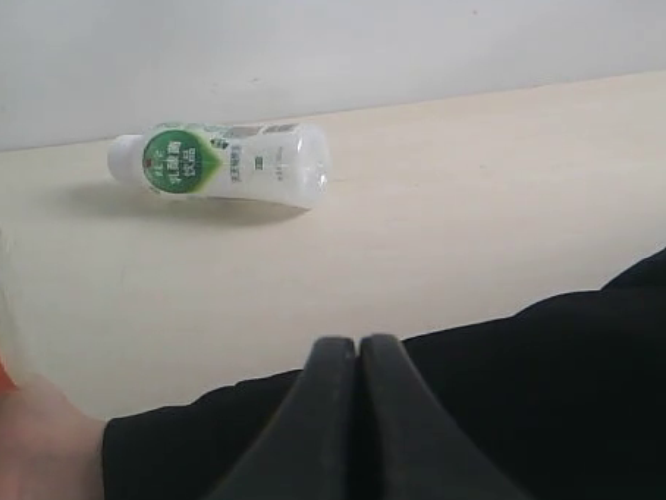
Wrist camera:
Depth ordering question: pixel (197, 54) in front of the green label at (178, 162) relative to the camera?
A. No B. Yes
A
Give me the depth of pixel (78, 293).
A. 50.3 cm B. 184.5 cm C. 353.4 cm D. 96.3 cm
A
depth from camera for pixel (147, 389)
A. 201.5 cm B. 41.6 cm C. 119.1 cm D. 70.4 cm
B
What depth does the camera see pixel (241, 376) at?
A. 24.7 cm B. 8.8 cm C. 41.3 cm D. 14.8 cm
C
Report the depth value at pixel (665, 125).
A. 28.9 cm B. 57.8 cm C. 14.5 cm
B
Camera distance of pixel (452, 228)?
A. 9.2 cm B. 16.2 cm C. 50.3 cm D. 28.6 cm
C
